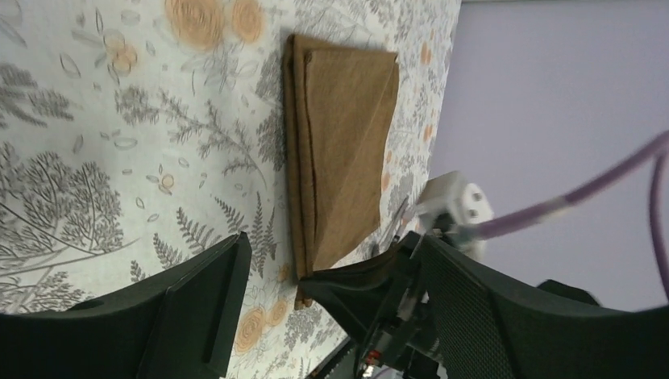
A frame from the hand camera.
- How much distance lies between the surface at column 517, row 290 and the surface at column 15, row 29, point to point?
1. 18.4 centimetres
2. 10.1 centimetres
- 1
- Need to know if the surface at column 359, row 317 is further from the camera than the surface at column 517, row 290.
1. Yes
2. No
- 1
- Give me the range from the camera to the surface at column 89, row 115.
1. 15.1 centimetres
2. 3.2 centimetres
3. 7.0 centimetres
- 1
- Looking at this photo, is the surface at column 164, row 193 or the surface at column 15, row 29 farther from where the picture was taken?
1. the surface at column 15, row 29
2. the surface at column 164, row 193
- 2
- The surface at column 437, row 298 is how far from the camera?
1. 12.2 centimetres
2. 3.8 centimetres
3. 6.8 centimetres
4. 21.8 centimetres
- 1
- Give the depth of the surface at column 87, row 305 relative to the camera.
1. 7.2 centimetres
2. 13.4 centimetres
- 1
- What distance separates the surface at column 89, row 115 from the surface at column 437, row 298?
1. 16.3 centimetres
2. 32.4 centimetres
3. 8.2 centimetres
4. 4.1 centimetres
- 1
